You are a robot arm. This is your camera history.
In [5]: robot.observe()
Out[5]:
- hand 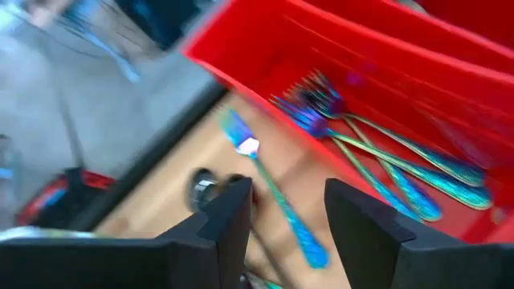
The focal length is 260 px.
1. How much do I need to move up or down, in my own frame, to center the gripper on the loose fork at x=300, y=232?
Down by 10.6 cm.
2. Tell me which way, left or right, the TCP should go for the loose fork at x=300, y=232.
Right.
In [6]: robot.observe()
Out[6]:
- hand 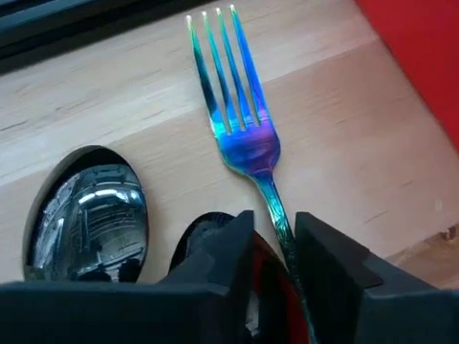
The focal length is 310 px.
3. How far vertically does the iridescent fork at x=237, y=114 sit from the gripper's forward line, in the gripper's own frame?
Up by 3.6 cm.
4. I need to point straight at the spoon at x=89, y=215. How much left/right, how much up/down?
Left by 6.2 cm; up by 0.6 cm.
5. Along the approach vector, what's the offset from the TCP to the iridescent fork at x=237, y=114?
2.6 cm.
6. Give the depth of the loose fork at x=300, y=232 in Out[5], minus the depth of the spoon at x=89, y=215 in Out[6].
14.3 cm.
